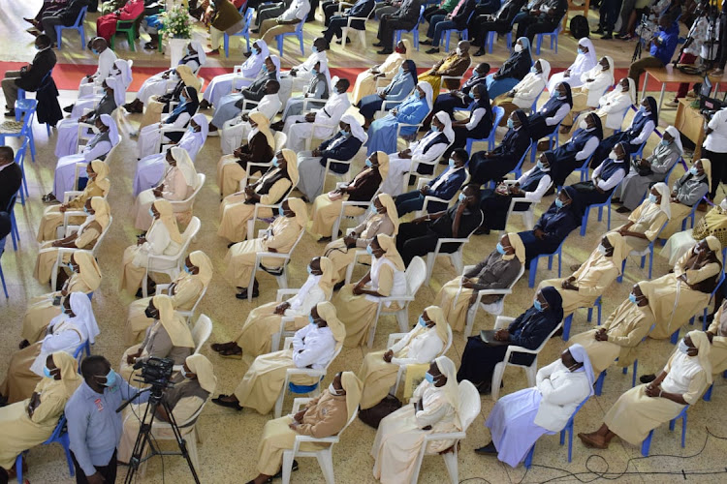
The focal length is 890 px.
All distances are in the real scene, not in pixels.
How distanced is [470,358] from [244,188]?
315cm

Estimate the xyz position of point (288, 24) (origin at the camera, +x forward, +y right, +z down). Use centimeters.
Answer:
(1367, -115, -334)

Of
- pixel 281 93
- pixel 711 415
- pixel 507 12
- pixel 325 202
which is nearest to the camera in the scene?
pixel 711 415

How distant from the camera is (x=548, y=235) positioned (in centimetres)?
830

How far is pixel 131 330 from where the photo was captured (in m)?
7.12

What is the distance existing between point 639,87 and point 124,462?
33.1ft

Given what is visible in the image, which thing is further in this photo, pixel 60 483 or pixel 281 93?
pixel 281 93

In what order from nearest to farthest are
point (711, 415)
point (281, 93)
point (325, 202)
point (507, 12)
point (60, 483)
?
point (60, 483) → point (711, 415) → point (325, 202) → point (281, 93) → point (507, 12)

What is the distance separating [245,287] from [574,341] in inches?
115

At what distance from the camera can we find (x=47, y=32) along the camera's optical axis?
13.6 m

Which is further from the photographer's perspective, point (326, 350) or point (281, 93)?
point (281, 93)

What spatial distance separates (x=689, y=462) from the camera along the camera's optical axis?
21.8ft

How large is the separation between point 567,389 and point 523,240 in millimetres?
2327

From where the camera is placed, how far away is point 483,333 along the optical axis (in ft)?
23.3

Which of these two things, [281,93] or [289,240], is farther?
[281,93]

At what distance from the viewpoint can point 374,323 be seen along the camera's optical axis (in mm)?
7477

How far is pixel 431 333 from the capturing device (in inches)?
262

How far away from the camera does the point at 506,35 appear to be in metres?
15.3

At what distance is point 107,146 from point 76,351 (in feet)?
10.6

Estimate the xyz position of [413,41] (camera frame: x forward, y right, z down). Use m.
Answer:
(14.78, 0.83, -3.33)

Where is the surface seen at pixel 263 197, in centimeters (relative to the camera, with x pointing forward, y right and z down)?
(870, -98, -43)

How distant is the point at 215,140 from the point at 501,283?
4.96 m

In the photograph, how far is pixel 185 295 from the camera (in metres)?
7.01
